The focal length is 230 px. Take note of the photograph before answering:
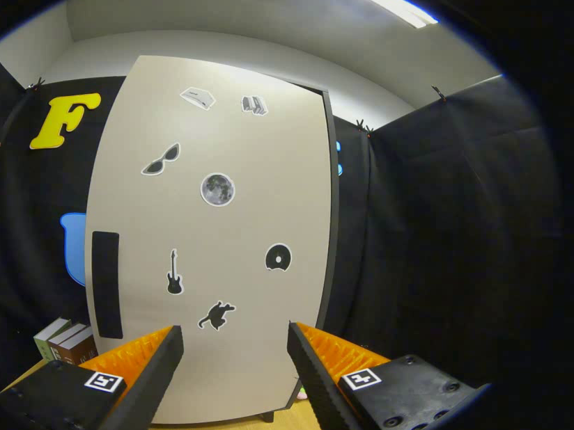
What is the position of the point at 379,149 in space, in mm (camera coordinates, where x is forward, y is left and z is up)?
(1200, -551, 427)

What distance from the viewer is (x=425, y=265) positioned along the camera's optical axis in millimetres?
836

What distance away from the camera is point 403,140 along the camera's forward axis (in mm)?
1026

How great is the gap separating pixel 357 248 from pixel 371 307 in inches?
14.50

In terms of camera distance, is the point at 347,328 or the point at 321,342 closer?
the point at 321,342

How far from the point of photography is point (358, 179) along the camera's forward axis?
4.011 ft

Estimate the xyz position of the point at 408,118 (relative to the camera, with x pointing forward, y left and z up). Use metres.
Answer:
(0.972, -0.667, 0.574)

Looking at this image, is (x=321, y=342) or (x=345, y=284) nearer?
(x=321, y=342)

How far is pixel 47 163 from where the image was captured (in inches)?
17.18

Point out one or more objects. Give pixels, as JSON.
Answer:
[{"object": "tall beige cabinet door", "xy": [216, 236]}, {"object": "black vertical handle", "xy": [106, 284]}]

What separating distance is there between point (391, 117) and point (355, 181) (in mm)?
1155

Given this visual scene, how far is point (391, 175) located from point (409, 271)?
0.552 meters

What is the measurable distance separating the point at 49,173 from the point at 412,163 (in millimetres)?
1499

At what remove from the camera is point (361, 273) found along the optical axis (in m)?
1.170

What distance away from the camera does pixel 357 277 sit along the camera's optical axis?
3.785ft

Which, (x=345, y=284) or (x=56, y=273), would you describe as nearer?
(x=56, y=273)

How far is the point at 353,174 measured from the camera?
1215 millimetres

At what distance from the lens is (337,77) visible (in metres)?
1.589
